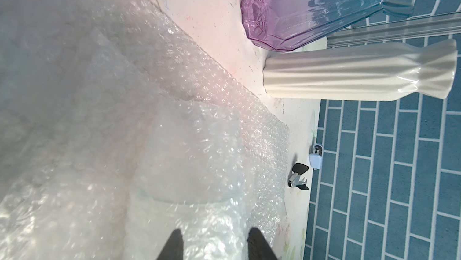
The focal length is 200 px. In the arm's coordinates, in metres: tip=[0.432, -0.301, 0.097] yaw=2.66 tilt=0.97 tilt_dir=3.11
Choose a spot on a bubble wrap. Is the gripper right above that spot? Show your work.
Bubble wrap: at (54, 84)
Going straight down, the gripper lands at: (129, 185)
Offset right in the image ≈ -0.036 m
Offset up in the image ≈ 0.063 m
Image right, in the arm's axes = (cos(yaw), sin(yaw)) = (cos(2.66), sin(2.66)) = (-0.886, 0.463)
Image up, in the arm's axes = (-sin(yaw), cos(yaw)) = (-0.463, -0.886)
Move = offset right * image right + offset up * image up = -0.036 * (-0.886, 0.463) + 0.063 * (-0.463, -0.886) = (0.003, -0.072) m
Goal = tip + move = (0.432, -0.301) + (0.003, -0.072) = (0.435, -0.373) m
Distance to move = sqrt(0.003^2 + (-0.072)^2) = 0.072 m
Lined up (within 0.02 m)? 0.072 >= 0.02, so no
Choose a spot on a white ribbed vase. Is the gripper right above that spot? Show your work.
White ribbed vase: at (384, 71)
Going straight down, the gripper lands at: (129, 185)
Offset right in the image ≈ 0.199 m
Offset up in the image ≈ 0.077 m
Image right, in the arm's axes = (cos(yaw), sin(yaw)) = (cos(2.66), sin(2.66)) = (-0.886, 0.463)
Image up, in the arm's axes = (-sin(yaw), cos(yaw)) = (-0.463, -0.886)
Move = offset right * image right + offset up * image up = 0.199 * (-0.886, 0.463) + 0.077 * (-0.463, -0.886) = (-0.212, 0.024) m
Goal = tip + move = (0.432, -0.301) + (-0.212, 0.024) = (0.220, -0.277) m
Distance to move = sqrt((-0.212)^2 + 0.024^2) = 0.213 m
Lined up (within 0.02 m)? 0.213 >= 0.02, so no
